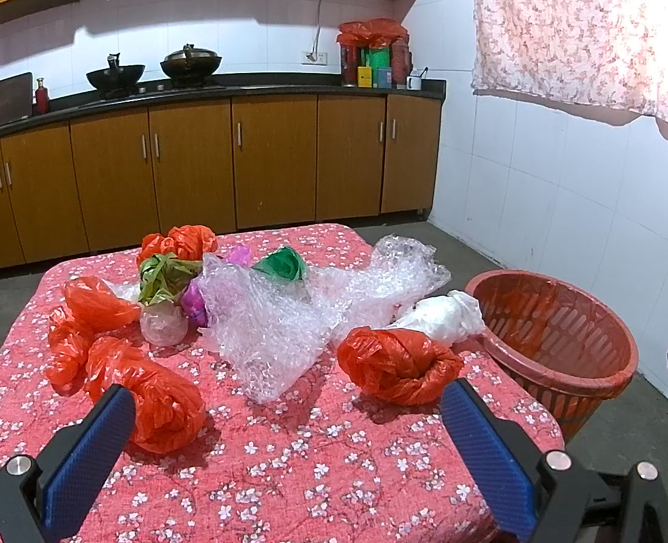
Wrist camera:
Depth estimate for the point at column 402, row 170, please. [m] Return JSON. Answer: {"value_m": 2.01}
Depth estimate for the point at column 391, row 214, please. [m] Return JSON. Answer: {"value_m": 2.26}
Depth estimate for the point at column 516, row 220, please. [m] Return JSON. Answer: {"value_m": 1.60}
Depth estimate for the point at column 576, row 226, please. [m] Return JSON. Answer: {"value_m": 1.28}
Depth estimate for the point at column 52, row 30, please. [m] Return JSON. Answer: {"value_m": 1.32}
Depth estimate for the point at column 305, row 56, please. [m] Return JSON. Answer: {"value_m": 2.03}
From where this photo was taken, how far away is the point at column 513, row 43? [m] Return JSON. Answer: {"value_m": 1.30}
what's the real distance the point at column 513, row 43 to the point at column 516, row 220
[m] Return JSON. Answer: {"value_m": 0.84}
